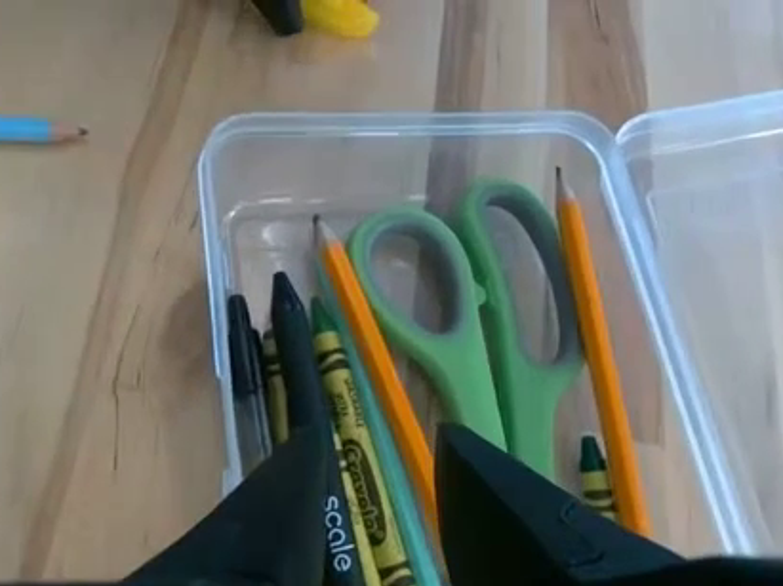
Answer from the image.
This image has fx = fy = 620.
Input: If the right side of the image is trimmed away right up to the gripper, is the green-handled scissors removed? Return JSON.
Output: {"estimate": "yes"}
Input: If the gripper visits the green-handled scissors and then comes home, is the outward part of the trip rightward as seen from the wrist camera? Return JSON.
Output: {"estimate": "yes"}
